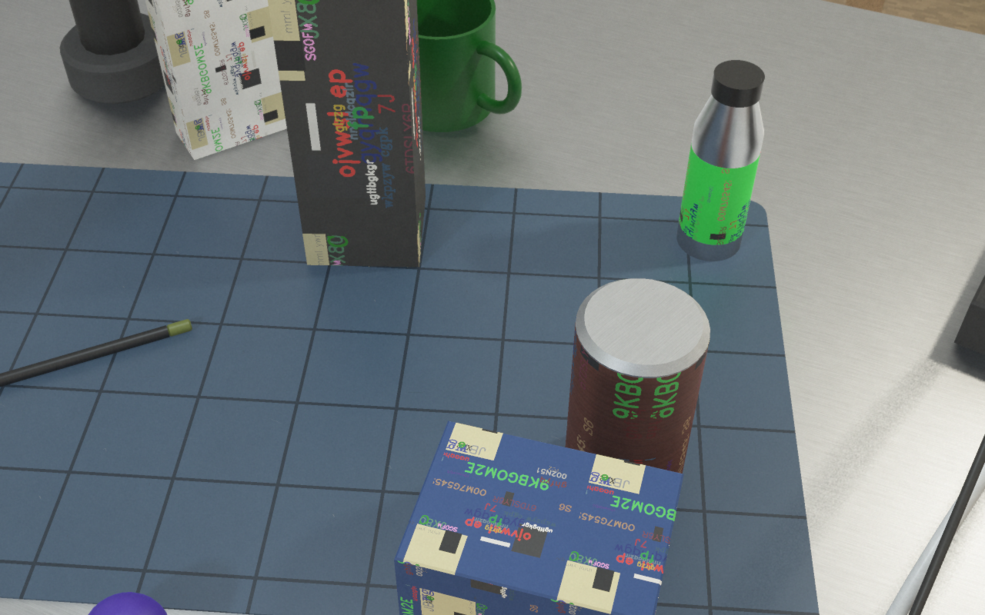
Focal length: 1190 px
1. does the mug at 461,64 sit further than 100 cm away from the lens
No.
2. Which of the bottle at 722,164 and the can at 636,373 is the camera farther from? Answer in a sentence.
When the bottle at 722,164 and the can at 636,373 are compared by camera distance, the farther is the bottle.
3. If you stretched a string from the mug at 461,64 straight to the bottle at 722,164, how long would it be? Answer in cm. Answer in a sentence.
Measured in 3D, the distance from the mug at 461,64 to the bottle at 722,164 is 21.7 cm.
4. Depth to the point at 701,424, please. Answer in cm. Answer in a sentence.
Measured from the camera, the point at 701,424 is 69.4 cm away.
